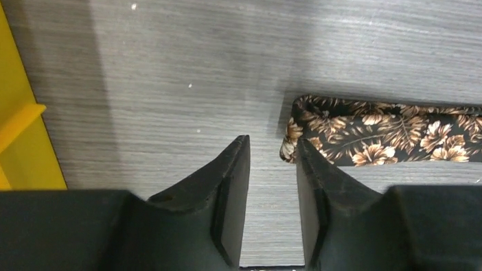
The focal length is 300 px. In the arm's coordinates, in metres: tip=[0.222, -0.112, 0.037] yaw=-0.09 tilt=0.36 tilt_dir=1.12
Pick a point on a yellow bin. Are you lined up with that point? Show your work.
Yellow bin: at (23, 168)
Going straight down, the gripper lands at: (266, 115)
Error right in the image ≈ -0.114 m
Error up in the image ≈ 0.001 m
Image right, in the arm's axes = (cos(yaw), sin(yaw)) = (cos(-0.09), sin(-0.09)) = (0.996, -0.090)
Image up, in the arm's axes = (-sin(yaw), cos(yaw)) = (0.090, 0.996)
Move = error right × image right + error up × image up = -0.114 × (0.996, -0.090) + 0.001 × (0.090, 0.996) = (-0.113, 0.011) m
Target = tip + move = (0.222, -0.112) + (-0.113, 0.011) = (0.109, -0.101) m
Distance to move = √((-0.113)² + 0.011²) = 0.114 m
Lined up (within 0.02 m)? 0.114 ≥ 0.02, so no
